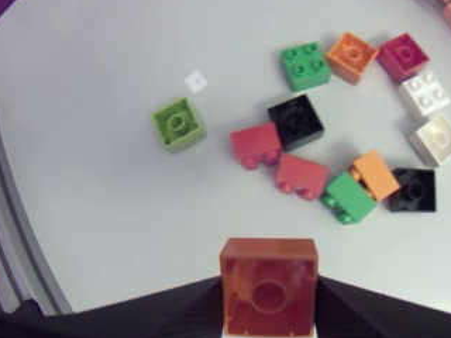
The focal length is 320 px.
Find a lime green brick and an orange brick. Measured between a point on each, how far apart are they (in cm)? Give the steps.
Lime green brick: pixel (178, 126), depth ≈ 24.2 cm
Orange brick: pixel (353, 54), depth ≈ 23.5 cm
Offset across the image ≈ 15.2 cm
Depth offset = 24.2 - 23.5 = 0.7 cm
Distance = √(offset across the image² + depth offset²) = √(15.2² + 0.7²) = 15.2 cm
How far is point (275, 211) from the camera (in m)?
0.241
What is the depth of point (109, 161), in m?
0.254
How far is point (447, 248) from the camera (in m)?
0.230
